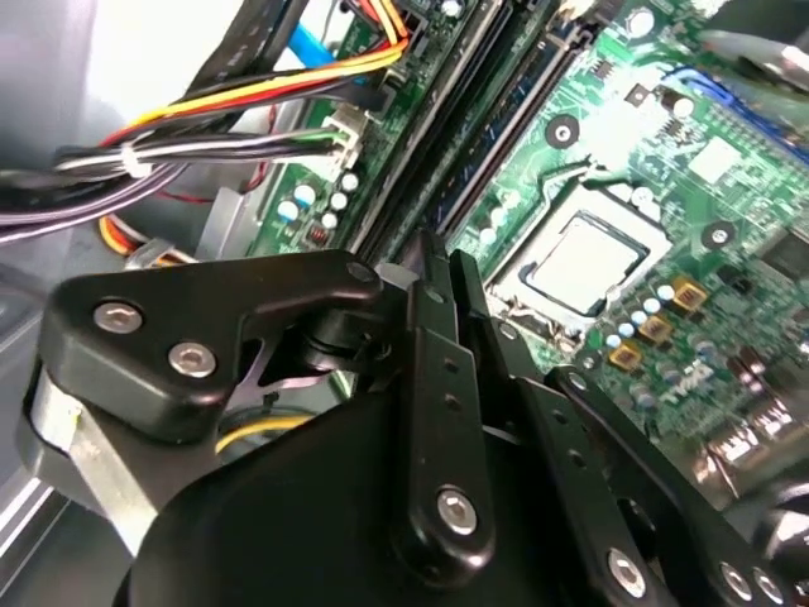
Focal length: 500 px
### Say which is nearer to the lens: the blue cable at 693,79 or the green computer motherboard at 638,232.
blue cable

